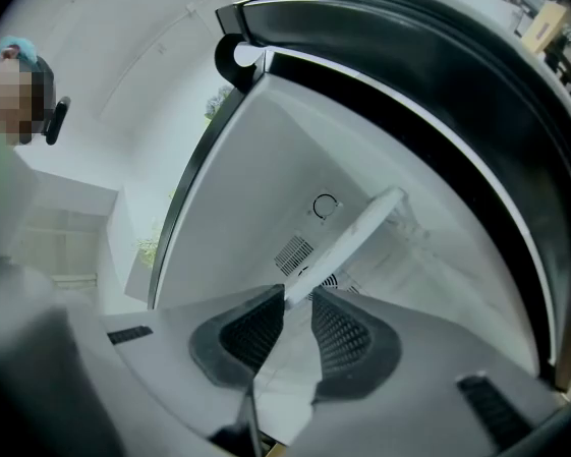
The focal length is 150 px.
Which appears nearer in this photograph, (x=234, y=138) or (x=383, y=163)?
(x=383, y=163)

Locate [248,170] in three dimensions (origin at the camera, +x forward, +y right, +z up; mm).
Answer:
(125, -32, 49)

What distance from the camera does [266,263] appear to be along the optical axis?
335 mm

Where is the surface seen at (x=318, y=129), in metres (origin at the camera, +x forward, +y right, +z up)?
(0.087, 0.021, 0.064)

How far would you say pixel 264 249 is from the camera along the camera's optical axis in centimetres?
31.8

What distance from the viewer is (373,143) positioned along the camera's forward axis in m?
0.059

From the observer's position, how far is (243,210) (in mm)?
164

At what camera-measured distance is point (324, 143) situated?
0.328ft

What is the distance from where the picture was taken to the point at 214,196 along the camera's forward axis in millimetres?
123

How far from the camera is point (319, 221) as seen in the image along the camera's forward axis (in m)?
0.276

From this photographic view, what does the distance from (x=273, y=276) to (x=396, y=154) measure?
319mm

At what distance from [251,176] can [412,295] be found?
33.3 cm

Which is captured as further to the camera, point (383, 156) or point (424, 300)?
point (424, 300)

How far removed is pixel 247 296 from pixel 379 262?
0.240 metres

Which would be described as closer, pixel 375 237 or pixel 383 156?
pixel 383 156

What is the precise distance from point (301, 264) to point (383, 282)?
0.515 ft

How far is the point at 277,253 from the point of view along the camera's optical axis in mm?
320

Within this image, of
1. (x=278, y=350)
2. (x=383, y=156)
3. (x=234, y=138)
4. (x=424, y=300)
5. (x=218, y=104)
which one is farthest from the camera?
(x=278, y=350)

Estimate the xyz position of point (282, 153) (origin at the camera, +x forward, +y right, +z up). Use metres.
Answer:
(0.132, -0.003, 0.069)

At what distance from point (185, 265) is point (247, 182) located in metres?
0.121

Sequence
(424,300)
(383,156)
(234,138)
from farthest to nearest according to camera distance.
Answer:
(424,300), (234,138), (383,156)

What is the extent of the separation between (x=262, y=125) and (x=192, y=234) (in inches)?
4.54

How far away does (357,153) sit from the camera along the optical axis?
0.252ft
